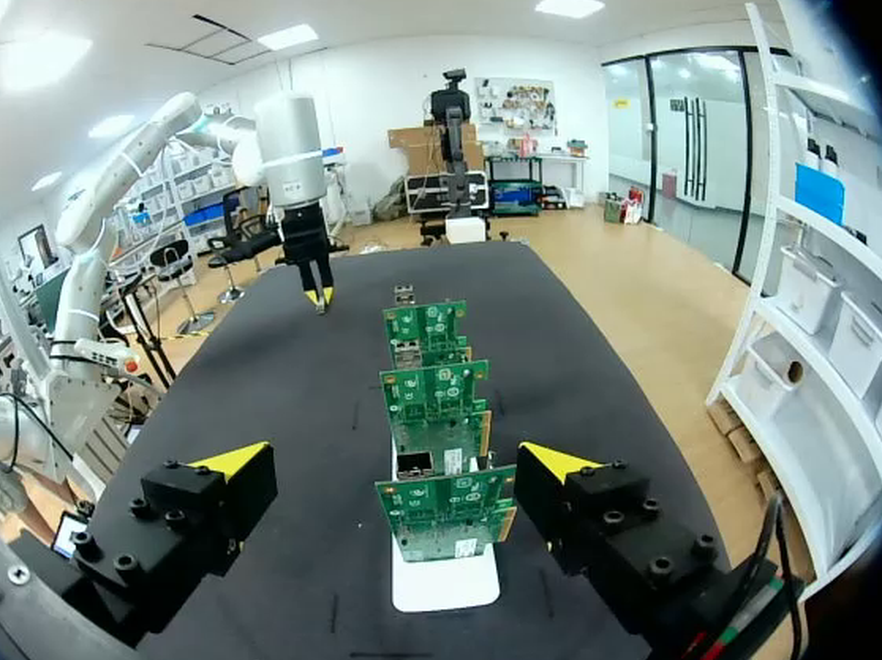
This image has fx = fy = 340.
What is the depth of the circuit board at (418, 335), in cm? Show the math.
Physical size ~ 5.7 cm
Edges: (388, 339), (457, 332)
Size in pixels = sqrt((457 - 388)**2 + (339 - 332)**2) = 69 px
Distance from the camera = focal length * physical size / size in pixels = 340 * 5.7 / 69 = 28.1 cm
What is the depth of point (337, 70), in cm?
305.0
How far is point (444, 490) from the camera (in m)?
0.138
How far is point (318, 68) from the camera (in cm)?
302.5
